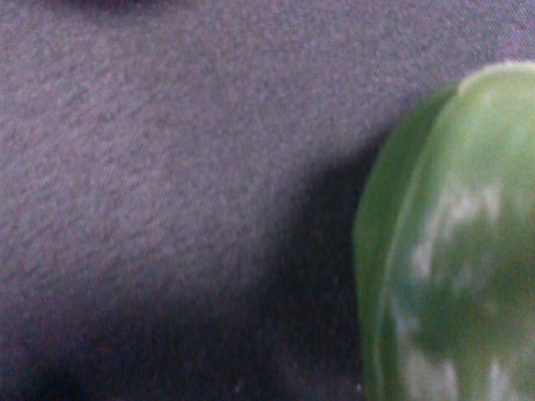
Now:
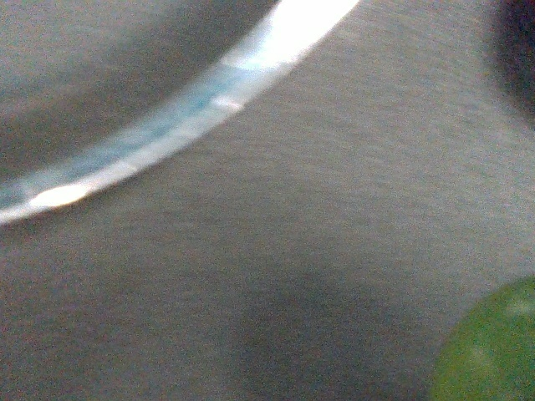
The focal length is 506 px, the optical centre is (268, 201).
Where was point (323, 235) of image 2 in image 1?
out of view
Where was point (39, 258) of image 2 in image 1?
out of view
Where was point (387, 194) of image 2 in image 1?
out of view
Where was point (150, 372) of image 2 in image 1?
out of view
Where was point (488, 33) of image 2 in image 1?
out of view
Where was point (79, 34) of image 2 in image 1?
out of view
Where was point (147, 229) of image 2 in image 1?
out of view
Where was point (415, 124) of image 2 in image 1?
out of view
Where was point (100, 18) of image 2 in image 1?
out of view
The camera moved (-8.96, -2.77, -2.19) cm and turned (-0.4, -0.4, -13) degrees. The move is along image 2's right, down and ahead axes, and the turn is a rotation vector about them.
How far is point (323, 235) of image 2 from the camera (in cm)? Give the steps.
Same point in image 1: out of view, so can't triangulate
Estimated depth: about 11.3 cm
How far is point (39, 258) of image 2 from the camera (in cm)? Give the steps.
Same point in image 1: out of view, so can't triangulate
Estimated depth: about 11.4 cm
